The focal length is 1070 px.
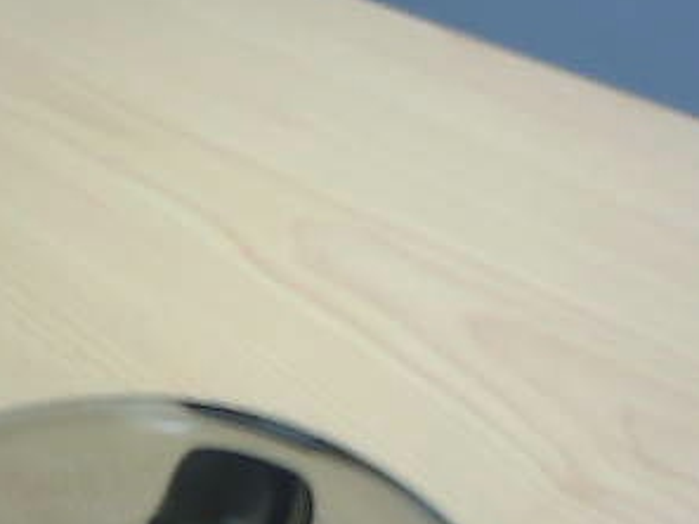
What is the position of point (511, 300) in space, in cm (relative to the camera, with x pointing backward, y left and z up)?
(-31.9, -4.7, -1.2)

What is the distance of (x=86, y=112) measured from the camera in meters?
0.39

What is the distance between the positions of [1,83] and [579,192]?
214 millimetres

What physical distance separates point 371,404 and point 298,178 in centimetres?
11.9

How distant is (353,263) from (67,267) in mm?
85

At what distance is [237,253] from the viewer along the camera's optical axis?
0.32 meters

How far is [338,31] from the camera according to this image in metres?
0.49

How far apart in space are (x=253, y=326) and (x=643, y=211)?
0.16 meters

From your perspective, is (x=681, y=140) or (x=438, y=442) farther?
(x=681, y=140)

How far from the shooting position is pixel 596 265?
0.34 m

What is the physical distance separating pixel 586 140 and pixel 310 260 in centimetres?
14.9

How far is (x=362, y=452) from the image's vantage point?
25.4 centimetres

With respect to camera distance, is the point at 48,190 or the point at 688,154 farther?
the point at 688,154

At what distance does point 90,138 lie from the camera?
36.9 centimetres

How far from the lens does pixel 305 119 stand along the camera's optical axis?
15.96 inches

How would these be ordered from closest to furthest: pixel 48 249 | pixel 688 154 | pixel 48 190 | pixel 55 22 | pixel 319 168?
1. pixel 48 249
2. pixel 48 190
3. pixel 319 168
4. pixel 688 154
5. pixel 55 22

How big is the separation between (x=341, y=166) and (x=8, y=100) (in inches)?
4.89

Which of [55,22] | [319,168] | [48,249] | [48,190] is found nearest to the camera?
[48,249]

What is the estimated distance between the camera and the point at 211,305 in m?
0.29

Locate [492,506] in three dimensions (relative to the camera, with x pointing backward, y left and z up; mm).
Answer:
(-244, -32, -55)

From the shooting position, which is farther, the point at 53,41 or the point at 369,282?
the point at 53,41

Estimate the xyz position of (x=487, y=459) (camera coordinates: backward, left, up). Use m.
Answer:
(-0.258, -0.033, -0.047)

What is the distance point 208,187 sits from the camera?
35.1 centimetres
